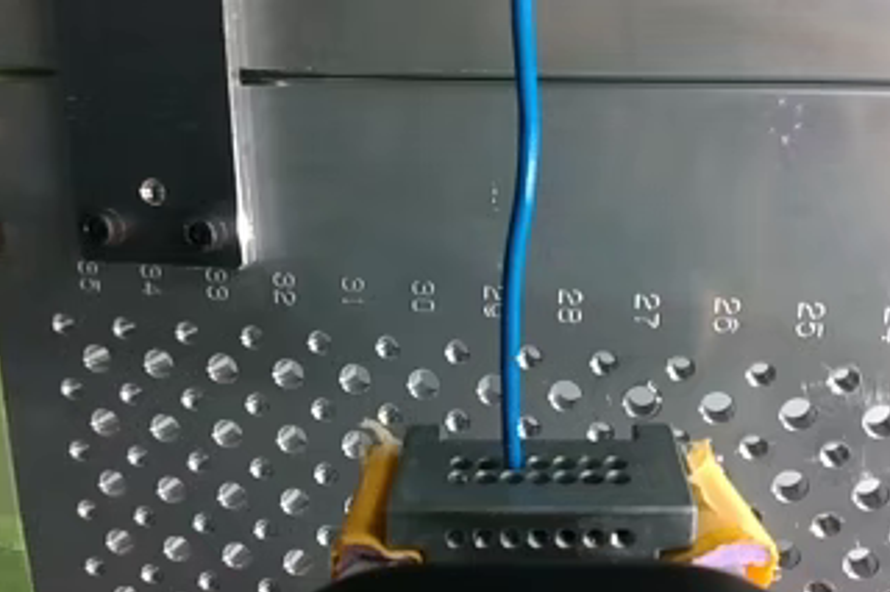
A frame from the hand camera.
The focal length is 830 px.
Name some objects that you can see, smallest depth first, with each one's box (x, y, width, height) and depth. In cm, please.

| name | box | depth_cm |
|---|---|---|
| black metal bracket | [56, 0, 192, 267] | 22.0 |
| black screw | [184, 220, 44, 33] | 22.6 |
| black screw | [81, 208, 47, 39] | 23.1 |

